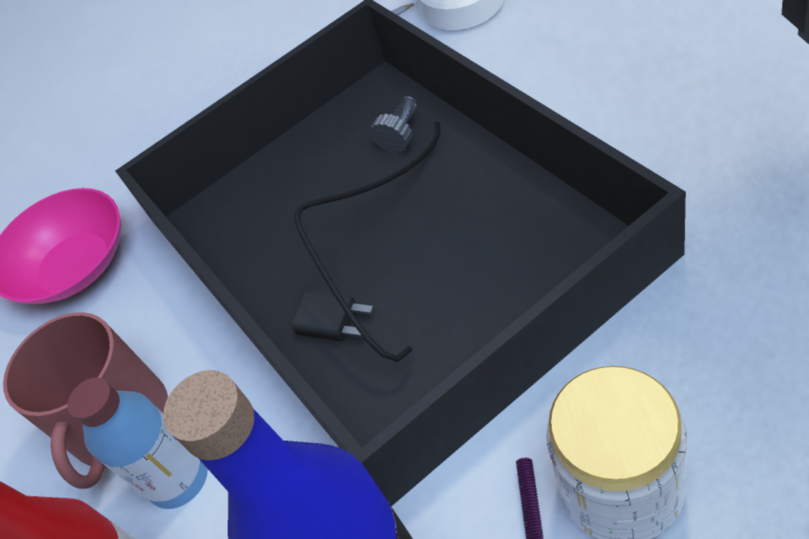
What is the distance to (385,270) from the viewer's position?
730mm

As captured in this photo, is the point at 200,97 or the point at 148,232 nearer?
the point at 148,232

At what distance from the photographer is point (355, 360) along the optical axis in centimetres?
68.2

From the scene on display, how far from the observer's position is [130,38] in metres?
1.053

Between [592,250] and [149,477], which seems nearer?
[149,477]

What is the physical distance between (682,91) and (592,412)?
15.42 inches

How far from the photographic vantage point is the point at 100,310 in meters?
0.788

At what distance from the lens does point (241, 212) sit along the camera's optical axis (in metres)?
0.816

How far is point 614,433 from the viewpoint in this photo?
1.616 ft

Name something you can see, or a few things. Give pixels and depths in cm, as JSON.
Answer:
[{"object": "bolt", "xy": [394, 127], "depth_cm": 78.4}]

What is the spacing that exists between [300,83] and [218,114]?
0.090 m

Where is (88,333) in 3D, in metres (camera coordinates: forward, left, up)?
(0.685, 0.253, -0.052)

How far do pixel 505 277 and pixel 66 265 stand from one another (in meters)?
0.432

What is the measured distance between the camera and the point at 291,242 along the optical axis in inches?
30.58

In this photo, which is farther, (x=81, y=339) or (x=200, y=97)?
(x=200, y=97)

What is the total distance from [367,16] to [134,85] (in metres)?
0.312

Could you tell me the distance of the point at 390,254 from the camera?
0.739 metres

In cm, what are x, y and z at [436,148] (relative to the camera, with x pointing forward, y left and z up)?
(80.3, -3.0, 11.4)
